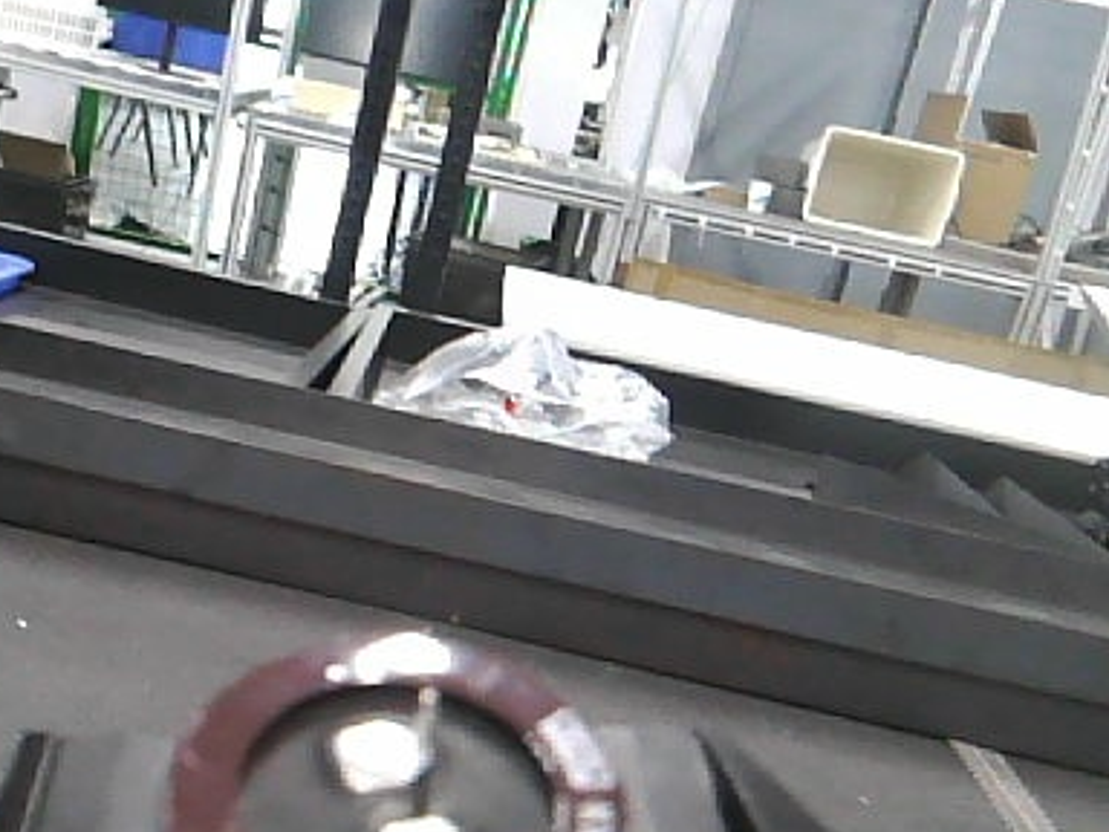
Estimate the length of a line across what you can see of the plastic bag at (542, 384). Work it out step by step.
Real size ≈ 26.6 cm
Edges: (426, 359), (669, 412)
Apparent size = √((669 - 426)² + (412 - 359)²) = 249 px
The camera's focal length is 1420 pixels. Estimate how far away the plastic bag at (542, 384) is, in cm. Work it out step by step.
Depth = focal length × real size / apparent size = 1420 × 26.6 / 249 = 151.7 cm
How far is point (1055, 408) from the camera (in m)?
2.05
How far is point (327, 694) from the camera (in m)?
0.10
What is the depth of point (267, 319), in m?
1.72
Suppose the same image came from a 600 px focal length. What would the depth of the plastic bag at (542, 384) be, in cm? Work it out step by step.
Depth = focal length × real size / apparent size = 600 × 26.6 / 249 = 64.1 cm
